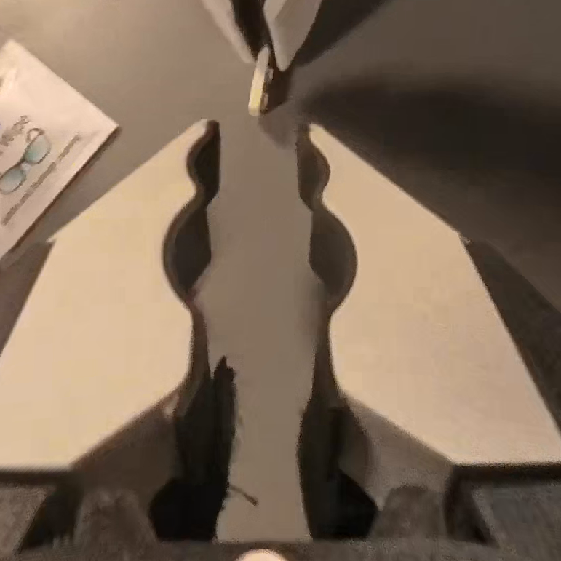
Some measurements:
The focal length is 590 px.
### Of the two, pixel (393,518) and pixel (297,495), which is closest to the camera?
A. pixel (297,495) B. pixel (393,518)
B

### depth from camera for pixel (276,506)
A. 17 centimetres B. 11 centimetres
A

### How much distance separates the camera from pixel (388,115)?
A. 17 centimetres B. 25 centimetres
A

### I'd like the distance from the camera to pixel (176,121).
A. 11 centimetres B. 30 centimetres C. 18 centimetres
C

### please estimate depth for pixel (534,15)
A. 34 centimetres B. 8 centimetres C. 17 centimetres D. 4 centimetres
C

